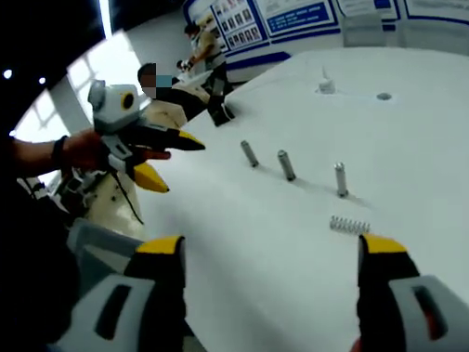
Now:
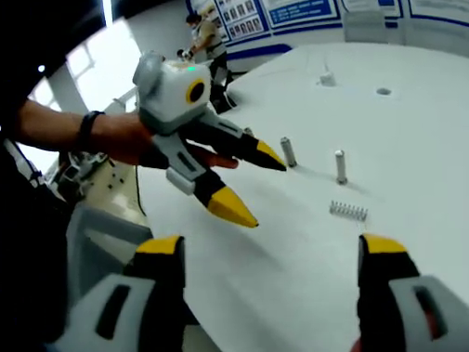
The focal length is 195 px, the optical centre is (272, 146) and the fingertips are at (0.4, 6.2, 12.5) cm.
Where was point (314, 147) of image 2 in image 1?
[313, 159]
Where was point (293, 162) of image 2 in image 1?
[291, 176]
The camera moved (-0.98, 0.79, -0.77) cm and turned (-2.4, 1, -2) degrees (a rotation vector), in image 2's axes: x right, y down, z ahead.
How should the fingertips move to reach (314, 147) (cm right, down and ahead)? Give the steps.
In image 1: (313, 159)
Lens distortion: small
With the camera's turn undone = (313, 159) rotated by (2.4, -1, 2) degrees = (309, 152)
Parallax in x = 309 − 314 = -5 px, too small to triangulate
Estimated depth ≈ 35.7 cm
Right of the camera = (x − centre x) × depth ÷ focal length = (314 − 272) × 35.7 ÷ 195 = 7.7 cm
Down from the camera = (y − centre y) × depth ÷ focal length = (147 − 146) × 35.7 ÷ 195 = 0.2 cm
From the fingertips = (right, down, depth) − fingertips = (7.7, 0.2, 35.7) − (0.4, 6.2, 12.5) = (7.3, -6.0, 23.2) cm
Between the fingers? no
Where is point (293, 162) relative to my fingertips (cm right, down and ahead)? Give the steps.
In image 1: (291, 176)
Lens distortion: small
With the camera's turn undone = (291, 176) rotated by (2.4, -1, 2) degrees = (287, 168)
Parallax in x = 287 − 293 = -6 px, too small to triangulate
Estimated depth ≈ 32.9 cm
Right of the camera = (x − centre x) × depth ÷ focal length = (293 − 272) × 32.9 ÷ 195 = 3.5 cm
Down from the camera = (y − centre y) × depth ÷ focal length = (162 − 146) × 32.9 ÷ 195 = 2.7 cm
From the fingertips = (right, down, depth) − fingertips = (3.5, 2.7, 32.9) − (0.4, 6.2, 12.5) = (3.1, -3.5, 20.4) cm
Between the fingers? no
